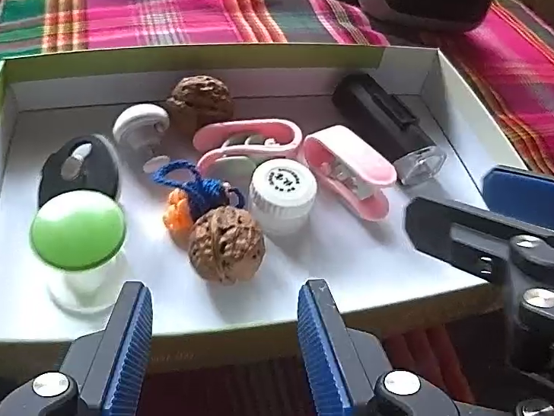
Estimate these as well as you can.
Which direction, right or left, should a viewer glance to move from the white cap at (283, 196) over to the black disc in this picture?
left
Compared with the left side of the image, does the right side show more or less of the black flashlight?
more
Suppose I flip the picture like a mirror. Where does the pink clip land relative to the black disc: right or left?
left
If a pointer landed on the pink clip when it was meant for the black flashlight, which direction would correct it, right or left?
right
